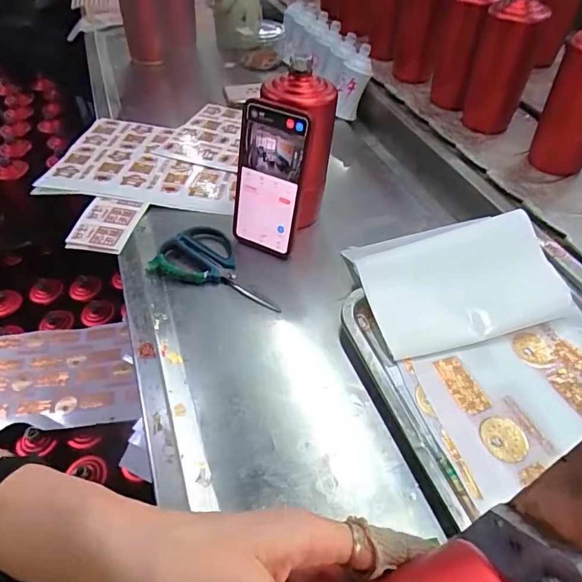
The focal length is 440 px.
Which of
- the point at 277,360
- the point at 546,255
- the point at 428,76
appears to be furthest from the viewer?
the point at 428,76

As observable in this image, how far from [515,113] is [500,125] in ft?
0.129

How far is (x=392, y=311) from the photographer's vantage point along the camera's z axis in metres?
0.479

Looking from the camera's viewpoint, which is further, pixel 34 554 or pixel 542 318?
pixel 542 318

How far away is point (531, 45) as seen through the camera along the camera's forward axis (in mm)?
693

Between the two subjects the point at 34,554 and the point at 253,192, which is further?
the point at 253,192

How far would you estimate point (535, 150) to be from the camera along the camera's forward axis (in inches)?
26.02

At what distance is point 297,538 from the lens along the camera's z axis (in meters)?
0.211

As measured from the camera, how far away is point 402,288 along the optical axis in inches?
19.25

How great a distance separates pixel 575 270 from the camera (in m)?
0.500

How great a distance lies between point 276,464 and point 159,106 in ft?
3.149

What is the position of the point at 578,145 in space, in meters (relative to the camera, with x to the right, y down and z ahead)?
(0.406, -0.206, 0.627)

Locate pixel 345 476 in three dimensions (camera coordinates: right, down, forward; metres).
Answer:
(0.045, 0.152, 0.362)

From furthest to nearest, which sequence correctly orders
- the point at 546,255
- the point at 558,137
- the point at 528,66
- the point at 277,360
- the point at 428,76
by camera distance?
the point at 428,76 > the point at 528,66 > the point at 558,137 > the point at 546,255 > the point at 277,360

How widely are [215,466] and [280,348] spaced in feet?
0.435

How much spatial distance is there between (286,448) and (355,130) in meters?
0.667

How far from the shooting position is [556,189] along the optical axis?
63.5 centimetres

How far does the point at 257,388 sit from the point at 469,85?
65.1 centimetres

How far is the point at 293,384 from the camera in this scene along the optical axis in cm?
42.2

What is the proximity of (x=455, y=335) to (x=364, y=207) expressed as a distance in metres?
0.258

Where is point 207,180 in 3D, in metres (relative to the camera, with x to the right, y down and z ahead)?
(-0.124, -0.163, 0.661)

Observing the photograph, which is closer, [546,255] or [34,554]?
[34,554]

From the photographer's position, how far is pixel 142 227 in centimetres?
57.4
